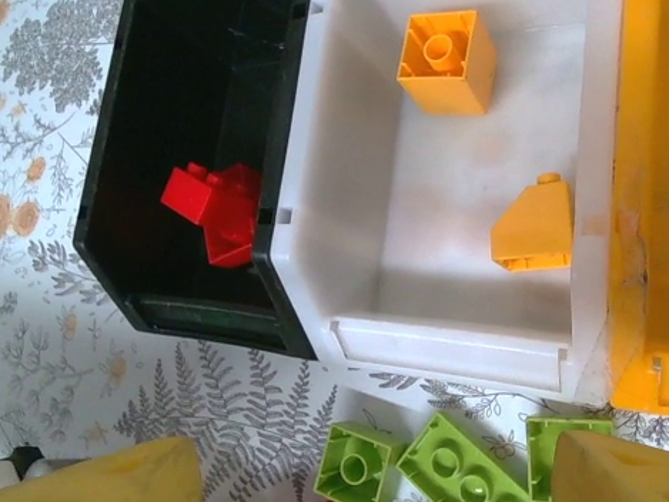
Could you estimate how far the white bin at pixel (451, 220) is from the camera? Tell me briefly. Looks like 26.4 centimetres.
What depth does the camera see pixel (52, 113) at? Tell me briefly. It's roughly 45.0 centimetres from the lens.
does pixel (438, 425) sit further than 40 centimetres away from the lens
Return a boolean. False
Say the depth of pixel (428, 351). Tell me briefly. Estimated at 22.1 centimetres.
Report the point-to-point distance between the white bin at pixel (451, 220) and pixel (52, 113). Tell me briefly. It's about 34.8 centimetres.
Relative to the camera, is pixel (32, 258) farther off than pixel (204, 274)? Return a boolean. True
